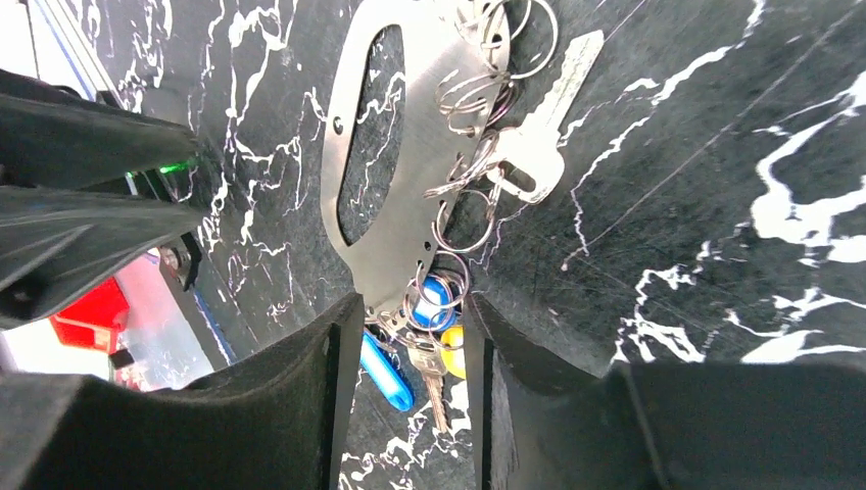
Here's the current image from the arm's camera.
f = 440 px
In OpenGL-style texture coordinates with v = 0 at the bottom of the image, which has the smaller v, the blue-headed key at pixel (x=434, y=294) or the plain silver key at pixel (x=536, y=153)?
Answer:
the blue-headed key
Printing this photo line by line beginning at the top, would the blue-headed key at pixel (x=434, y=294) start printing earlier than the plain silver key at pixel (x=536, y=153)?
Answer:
no
